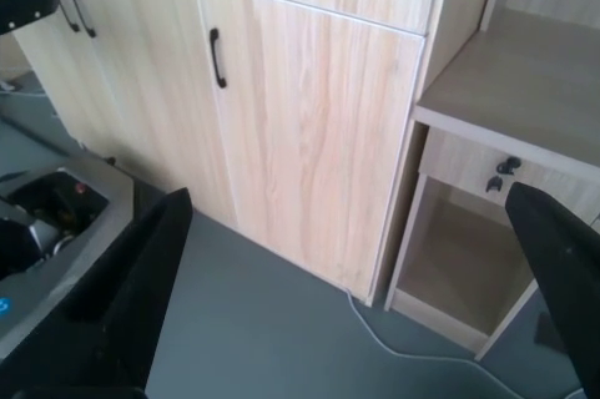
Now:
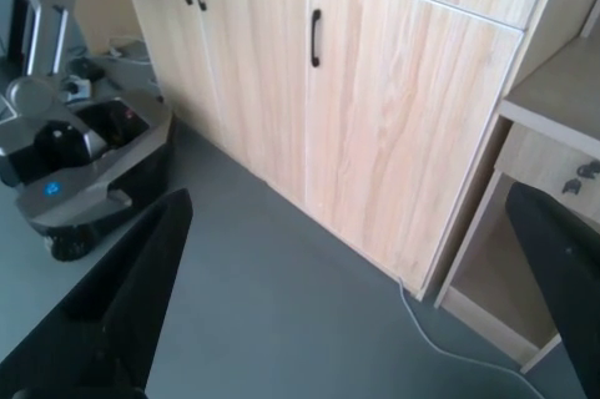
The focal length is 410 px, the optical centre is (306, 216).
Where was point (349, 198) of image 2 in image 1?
[283, 217]
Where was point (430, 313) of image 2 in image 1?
[382, 318]
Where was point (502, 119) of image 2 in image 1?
[418, 124]
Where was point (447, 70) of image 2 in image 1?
[356, 81]
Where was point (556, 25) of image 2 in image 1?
[455, 25]
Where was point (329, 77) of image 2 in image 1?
[239, 98]
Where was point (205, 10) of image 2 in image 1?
[94, 37]
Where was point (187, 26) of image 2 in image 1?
[79, 55]
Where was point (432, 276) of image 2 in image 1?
[377, 281]
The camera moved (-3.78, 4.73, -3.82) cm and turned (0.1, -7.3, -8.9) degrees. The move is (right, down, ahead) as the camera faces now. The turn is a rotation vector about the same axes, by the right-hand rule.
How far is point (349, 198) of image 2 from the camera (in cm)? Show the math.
Same point in image 1: (283, 217)
Lens distortion: small
Without the rotation = (283, 217) rotated by (-0.1, 7.3, 8.9) degrees = (335, 218)
Disparity in y = 218 - 198 = 20 px
Pixels from centre = 218 - 216 = 2 px
Depth = (focal length * move down - pixels from centre * move ahead) / disparity = (410 * 4.73 - 2 * (-3.82)) / 20 = (1939.3 - (-7.64)) / 20 = 1946.94 / 20 = 97.3 cm
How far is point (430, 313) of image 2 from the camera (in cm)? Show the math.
Same point in image 1: (382, 318)
Lens distortion: small
Without the rotation = (382, 318) rotated by (-0.1, 7.3, 8.9) degrees = (420, 337)
Disparity in y = 337 - 313 = 24 px
Pixels from centre = 337 - 216 = 121 px
Depth = (focal length * move down - pixels from centre * move ahead) / disparity = (410 * 4.73 - 121 * (-3.82)) / 24 = (1939.3 - (-462.22)) / 24 = 2401.52 / 24 = 100.1 cm
